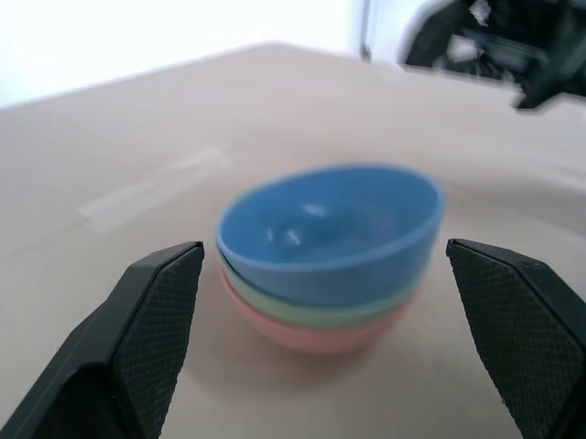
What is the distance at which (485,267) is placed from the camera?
83mm

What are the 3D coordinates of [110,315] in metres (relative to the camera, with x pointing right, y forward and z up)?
(-0.033, 0.064, -0.017)

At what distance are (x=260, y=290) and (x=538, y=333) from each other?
0.143 meters

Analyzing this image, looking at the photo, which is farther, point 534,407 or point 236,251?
point 236,251

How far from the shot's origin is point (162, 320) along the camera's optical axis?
0.073 metres

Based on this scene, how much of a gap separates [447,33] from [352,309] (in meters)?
0.178

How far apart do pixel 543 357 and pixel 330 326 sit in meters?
0.132

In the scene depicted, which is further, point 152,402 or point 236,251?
point 236,251

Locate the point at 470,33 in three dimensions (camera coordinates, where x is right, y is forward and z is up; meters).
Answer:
(0.109, 0.220, 0.116)

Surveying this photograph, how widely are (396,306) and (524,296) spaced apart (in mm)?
130

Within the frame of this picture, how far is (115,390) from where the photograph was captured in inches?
2.28

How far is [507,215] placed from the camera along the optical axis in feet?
1.155

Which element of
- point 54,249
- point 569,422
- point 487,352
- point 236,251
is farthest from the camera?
point 54,249

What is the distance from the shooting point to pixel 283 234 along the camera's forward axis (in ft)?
0.881

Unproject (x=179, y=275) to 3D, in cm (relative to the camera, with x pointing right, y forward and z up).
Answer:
(-2.7, 8.4, -1.3)

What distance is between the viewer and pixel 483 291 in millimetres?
84

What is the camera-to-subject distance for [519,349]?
0.071 m

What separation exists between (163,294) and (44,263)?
302 mm

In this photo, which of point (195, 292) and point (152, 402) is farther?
point (195, 292)

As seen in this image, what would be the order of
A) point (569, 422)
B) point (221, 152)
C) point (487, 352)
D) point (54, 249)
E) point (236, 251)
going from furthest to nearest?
1. point (221, 152)
2. point (54, 249)
3. point (236, 251)
4. point (487, 352)
5. point (569, 422)

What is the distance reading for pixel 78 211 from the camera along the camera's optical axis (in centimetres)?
36.9

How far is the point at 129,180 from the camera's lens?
16.22 inches
